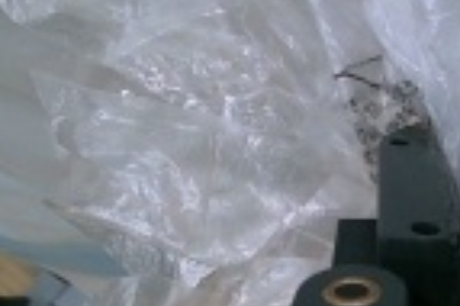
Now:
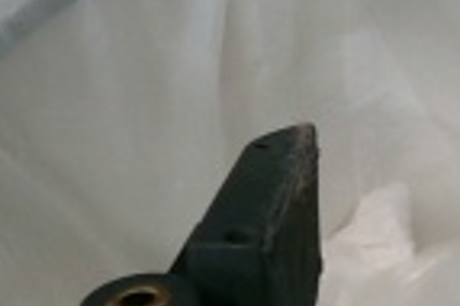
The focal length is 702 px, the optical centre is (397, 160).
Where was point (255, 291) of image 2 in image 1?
on the gripper
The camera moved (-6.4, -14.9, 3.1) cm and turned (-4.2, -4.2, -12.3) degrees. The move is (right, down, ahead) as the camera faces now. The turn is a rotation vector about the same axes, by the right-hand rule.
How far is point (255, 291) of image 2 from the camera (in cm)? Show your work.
In image 1: it moves with the camera, so can't triangulate
Estimated depth ≈ 7.5 cm
